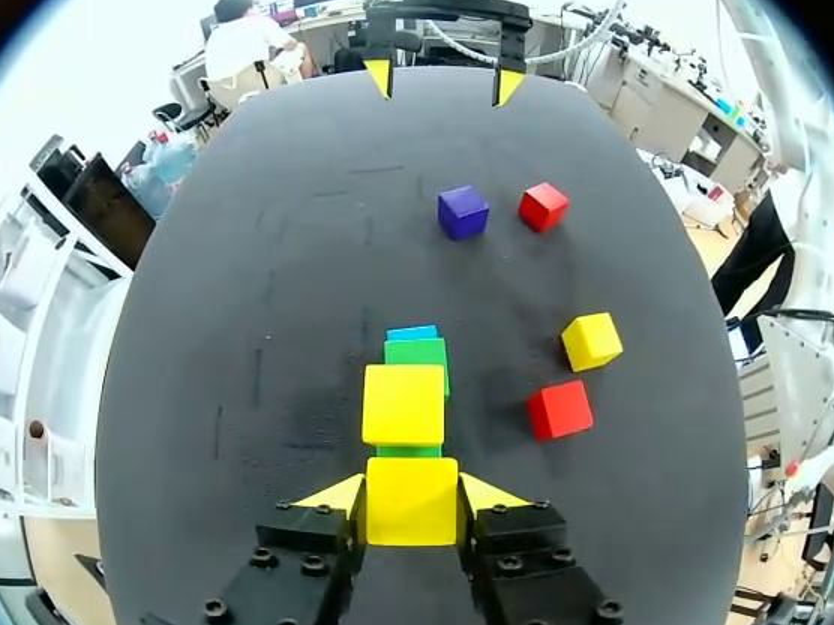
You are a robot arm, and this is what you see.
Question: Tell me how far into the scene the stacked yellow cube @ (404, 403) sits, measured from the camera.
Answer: Roughly 12.3 cm.

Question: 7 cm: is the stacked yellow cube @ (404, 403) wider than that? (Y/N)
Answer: N.

